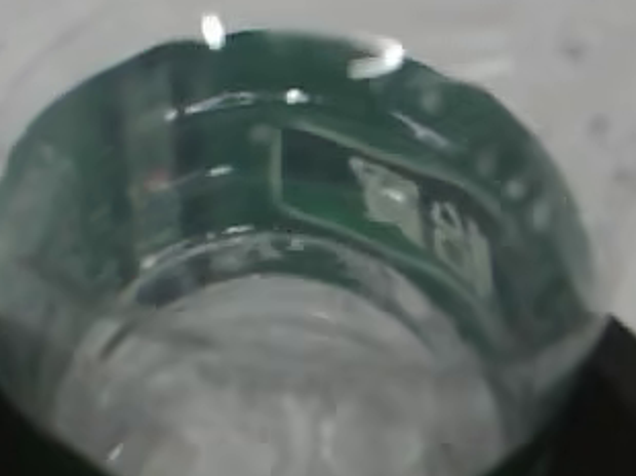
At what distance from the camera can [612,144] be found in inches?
8.87

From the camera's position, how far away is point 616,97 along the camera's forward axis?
0.777 feet

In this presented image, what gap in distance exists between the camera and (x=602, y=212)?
21.1 centimetres

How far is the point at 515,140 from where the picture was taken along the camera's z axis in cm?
22.1

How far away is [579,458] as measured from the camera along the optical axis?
10.2 cm

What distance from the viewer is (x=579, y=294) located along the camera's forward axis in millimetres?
195
